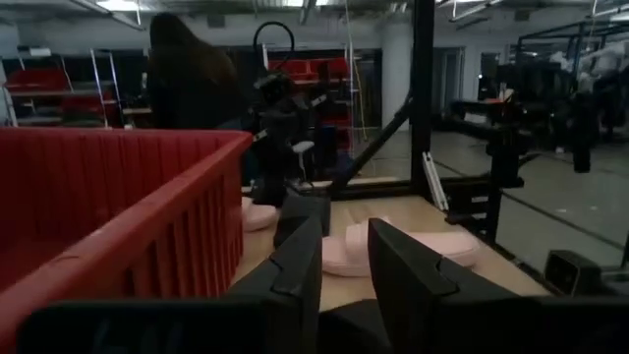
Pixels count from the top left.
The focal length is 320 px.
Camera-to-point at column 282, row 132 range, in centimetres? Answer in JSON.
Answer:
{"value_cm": 58.5}
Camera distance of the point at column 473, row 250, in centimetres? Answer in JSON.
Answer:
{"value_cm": 52.0}
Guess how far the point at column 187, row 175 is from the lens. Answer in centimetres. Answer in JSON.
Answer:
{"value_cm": 28.0}
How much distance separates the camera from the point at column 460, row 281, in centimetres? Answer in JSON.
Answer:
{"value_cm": 6.3}
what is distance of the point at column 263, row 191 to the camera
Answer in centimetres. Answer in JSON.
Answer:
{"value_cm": 72.7}
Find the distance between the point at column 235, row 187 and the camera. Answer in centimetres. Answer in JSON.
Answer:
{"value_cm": 45.3}
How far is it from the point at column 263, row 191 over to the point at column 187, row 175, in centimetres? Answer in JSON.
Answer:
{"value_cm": 44.8}
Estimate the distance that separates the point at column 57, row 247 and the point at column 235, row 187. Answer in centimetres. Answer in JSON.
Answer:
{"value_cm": 36.7}
